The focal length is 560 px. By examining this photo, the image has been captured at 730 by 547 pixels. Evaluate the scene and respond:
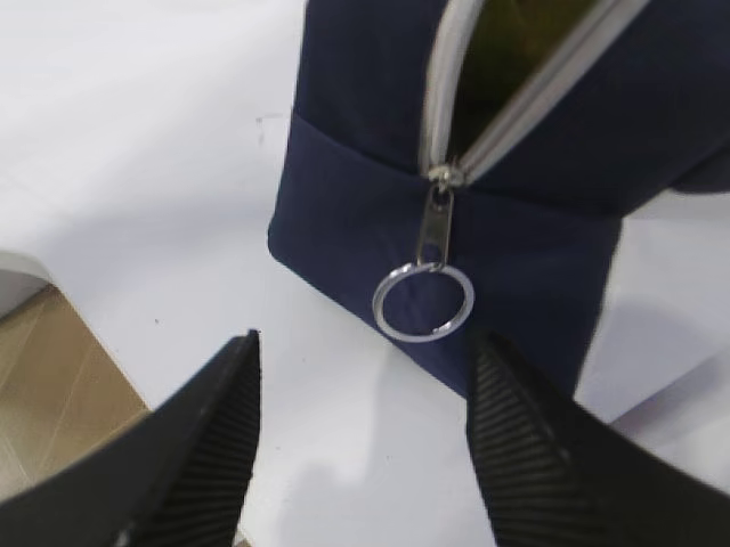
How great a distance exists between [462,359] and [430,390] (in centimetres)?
5.6

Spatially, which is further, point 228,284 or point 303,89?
point 228,284

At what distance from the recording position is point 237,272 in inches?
10.61

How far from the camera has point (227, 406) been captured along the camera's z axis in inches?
3.68

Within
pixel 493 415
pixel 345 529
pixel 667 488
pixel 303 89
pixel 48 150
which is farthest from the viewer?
pixel 48 150

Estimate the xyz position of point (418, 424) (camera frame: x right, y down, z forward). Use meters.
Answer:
(0.019, 0.065, 0.214)

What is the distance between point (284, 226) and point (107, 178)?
0.598 ft

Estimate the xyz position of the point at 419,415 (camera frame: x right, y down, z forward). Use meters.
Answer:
(0.020, 0.063, 0.216)

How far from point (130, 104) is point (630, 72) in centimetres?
34.4

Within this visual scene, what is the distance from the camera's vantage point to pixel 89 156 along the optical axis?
33.9 centimetres

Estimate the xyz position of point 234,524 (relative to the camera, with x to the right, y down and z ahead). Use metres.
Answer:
(-0.024, 0.049, 0.101)

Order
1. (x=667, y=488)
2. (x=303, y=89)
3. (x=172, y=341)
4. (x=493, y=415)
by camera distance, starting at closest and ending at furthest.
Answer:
(x=667, y=488)
(x=493, y=415)
(x=303, y=89)
(x=172, y=341)

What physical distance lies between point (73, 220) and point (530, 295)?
0.828ft

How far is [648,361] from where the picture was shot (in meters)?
0.23

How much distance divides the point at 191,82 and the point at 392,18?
0.32 metres

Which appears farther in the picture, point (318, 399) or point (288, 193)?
point (318, 399)

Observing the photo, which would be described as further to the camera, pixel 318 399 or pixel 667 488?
pixel 318 399

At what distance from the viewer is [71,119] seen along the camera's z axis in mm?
369

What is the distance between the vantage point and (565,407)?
0.09 metres

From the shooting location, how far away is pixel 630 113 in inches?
4.73

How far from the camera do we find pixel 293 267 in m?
0.21

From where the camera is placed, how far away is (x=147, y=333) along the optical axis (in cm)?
24.8

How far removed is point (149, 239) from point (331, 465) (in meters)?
0.15
